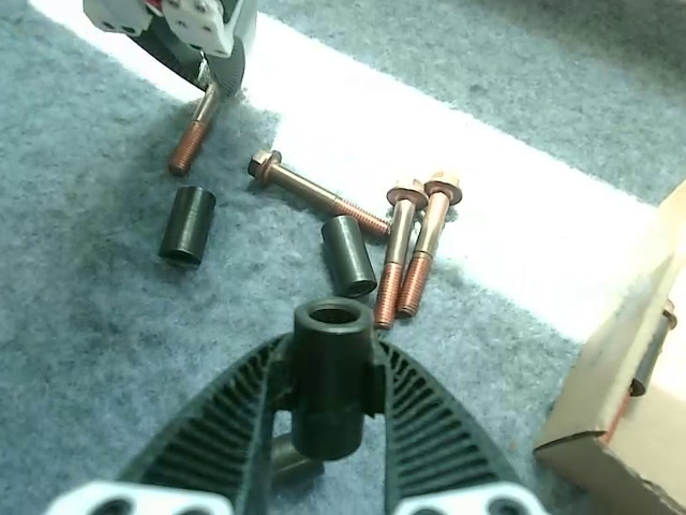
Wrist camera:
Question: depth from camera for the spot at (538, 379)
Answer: The spot at (538, 379) is at a depth of 0.205 metres.

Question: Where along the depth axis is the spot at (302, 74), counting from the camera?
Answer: In camera coordinates, the spot at (302, 74) has a depth of 0.283 metres.

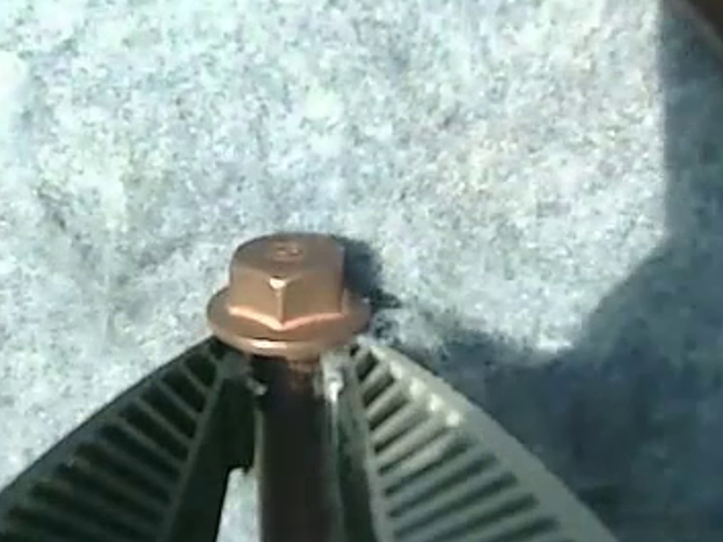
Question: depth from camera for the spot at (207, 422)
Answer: The spot at (207, 422) is at a depth of 0.106 metres.

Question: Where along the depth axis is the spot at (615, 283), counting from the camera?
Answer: In camera coordinates, the spot at (615, 283) has a depth of 0.123 metres.

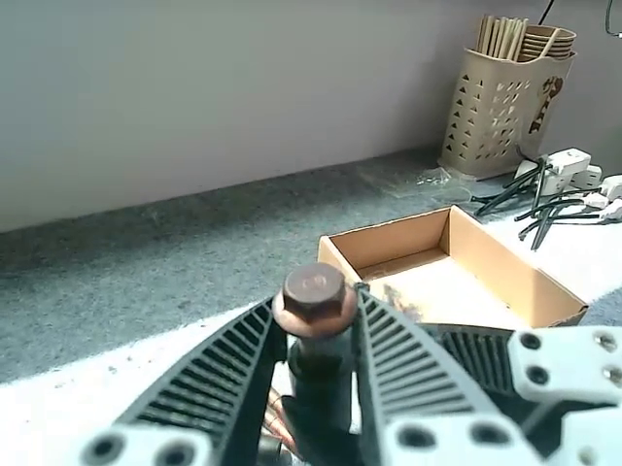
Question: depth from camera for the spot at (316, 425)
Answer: The spot at (316, 425) is at a depth of 0.121 metres.

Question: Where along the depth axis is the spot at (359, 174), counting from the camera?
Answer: In camera coordinates, the spot at (359, 174) has a depth of 0.589 metres.

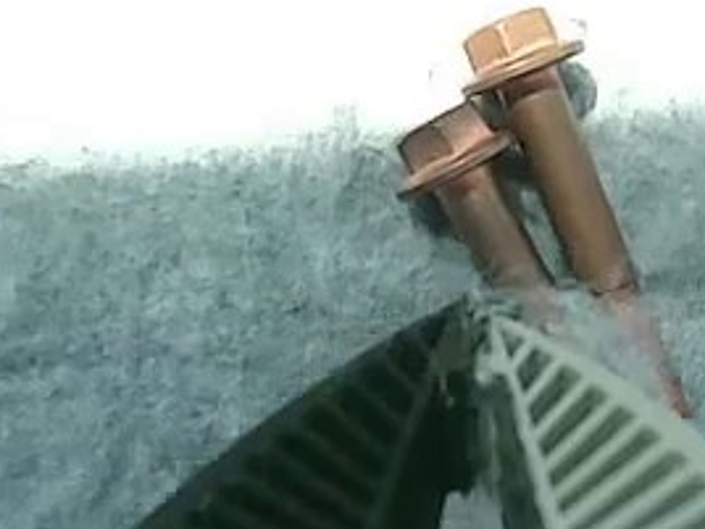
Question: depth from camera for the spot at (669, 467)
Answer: The spot at (669, 467) is at a depth of 0.103 metres.

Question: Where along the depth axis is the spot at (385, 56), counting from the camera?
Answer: In camera coordinates, the spot at (385, 56) has a depth of 0.193 metres.

